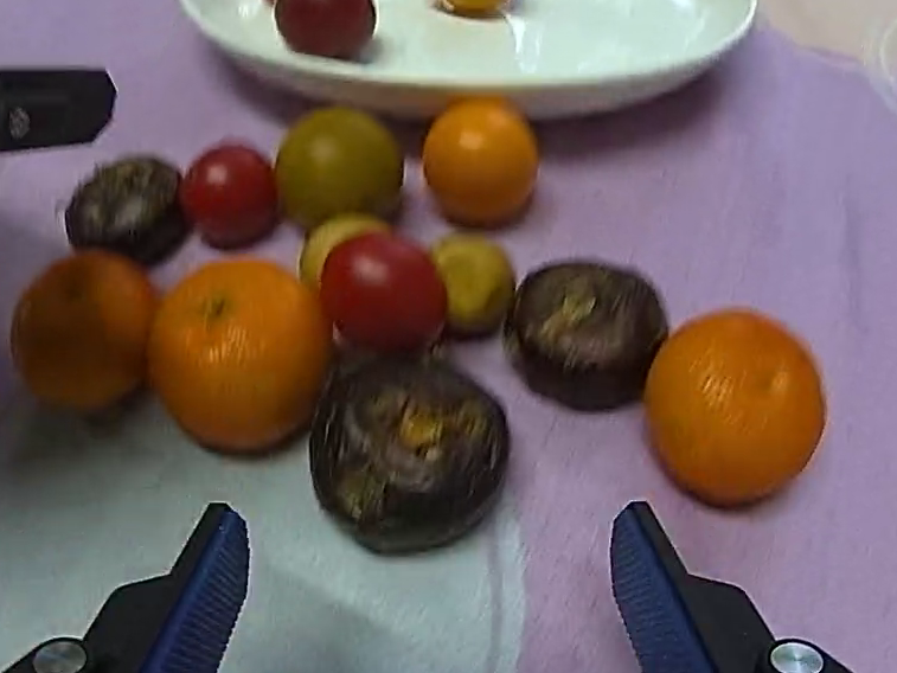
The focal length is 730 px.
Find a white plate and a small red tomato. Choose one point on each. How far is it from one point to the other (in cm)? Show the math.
White plate: at (628, 1), depth ≈ 31.5 cm
Small red tomato: at (226, 194), depth ≈ 20.5 cm
Difference in the image plane ≈ 19.4 cm
Depth difference = 31.5 - 20.5 = 11.0 cm
Distance = sqrt(difference in the image plane^2 + depth difference^2) = sqrt(19.4^2 + 11.0^2) = 22.3 cm
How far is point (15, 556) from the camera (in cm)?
15.3
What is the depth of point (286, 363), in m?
0.16
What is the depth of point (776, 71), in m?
0.29
